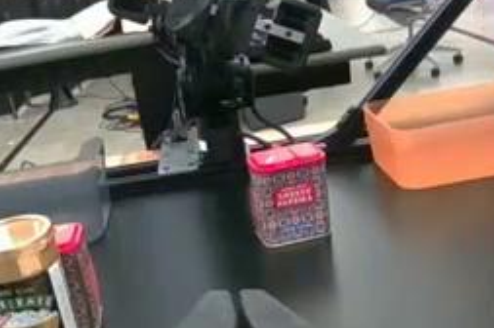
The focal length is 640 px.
Query: the small red tin at (286, 168) how wide
Measure in inches.
Result: 3 inches
Query: Please tell me whether the small spice jar at (18, 268) or the orange tray at (477, 131) is farther from the camera.
Result: The orange tray
